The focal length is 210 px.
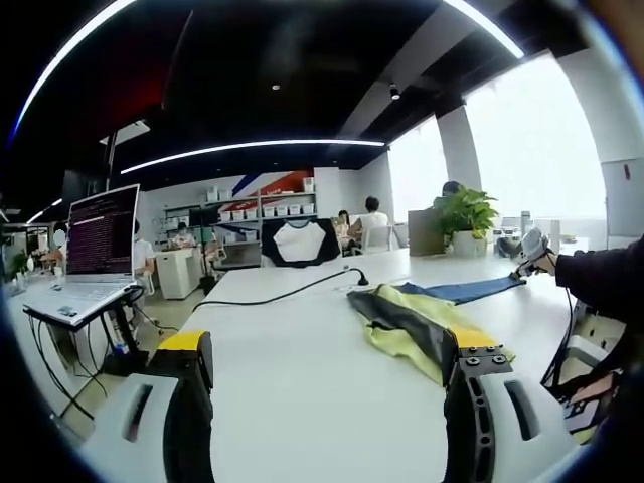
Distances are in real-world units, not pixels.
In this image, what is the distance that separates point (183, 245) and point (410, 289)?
4.336 m

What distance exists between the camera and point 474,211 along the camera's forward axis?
2.793ft

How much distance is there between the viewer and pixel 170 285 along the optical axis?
2.590 m

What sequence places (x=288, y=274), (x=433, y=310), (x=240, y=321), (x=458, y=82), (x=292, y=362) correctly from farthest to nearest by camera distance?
(x=458, y=82) > (x=288, y=274) > (x=240, y=321) > (x=433, y=310) > (x=292, y=362)

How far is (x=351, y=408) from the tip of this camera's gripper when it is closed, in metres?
0.161

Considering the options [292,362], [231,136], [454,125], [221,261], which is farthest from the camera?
[221,261]

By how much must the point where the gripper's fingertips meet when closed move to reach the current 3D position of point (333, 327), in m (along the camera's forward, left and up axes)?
(0.284, -0.011, -0.131)

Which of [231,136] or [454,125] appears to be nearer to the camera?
[454,125]

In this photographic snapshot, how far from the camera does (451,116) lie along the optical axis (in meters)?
2.390

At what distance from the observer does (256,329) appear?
408 millimetres

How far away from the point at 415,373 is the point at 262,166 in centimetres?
575.1

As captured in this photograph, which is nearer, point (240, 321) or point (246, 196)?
point (240, 321)

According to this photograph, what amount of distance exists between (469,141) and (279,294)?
3018 mm

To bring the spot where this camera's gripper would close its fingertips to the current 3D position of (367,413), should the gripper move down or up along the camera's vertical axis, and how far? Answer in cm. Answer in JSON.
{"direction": "down", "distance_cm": 14.5}

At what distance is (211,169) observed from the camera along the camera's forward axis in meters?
4.812

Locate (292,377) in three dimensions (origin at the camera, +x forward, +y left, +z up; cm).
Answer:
(25.2, 5.3, -19.8)

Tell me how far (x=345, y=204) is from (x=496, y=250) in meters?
4.835

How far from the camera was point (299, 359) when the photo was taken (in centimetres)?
29.9

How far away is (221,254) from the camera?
14.391ft

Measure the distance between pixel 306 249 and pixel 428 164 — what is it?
3023 millimetres

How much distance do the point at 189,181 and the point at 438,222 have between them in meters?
5.921

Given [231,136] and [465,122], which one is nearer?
[465,122]

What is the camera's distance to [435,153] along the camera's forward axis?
118.65 inches

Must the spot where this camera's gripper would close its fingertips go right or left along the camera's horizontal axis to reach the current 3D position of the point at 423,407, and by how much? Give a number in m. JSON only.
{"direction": "right", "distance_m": 0.109}

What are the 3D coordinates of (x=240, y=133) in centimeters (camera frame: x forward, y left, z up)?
(357.0, 176.5, 210.5)

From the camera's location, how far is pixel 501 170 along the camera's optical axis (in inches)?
73.01

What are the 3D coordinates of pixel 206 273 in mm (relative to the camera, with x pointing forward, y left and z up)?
(3411, 2274, -631)
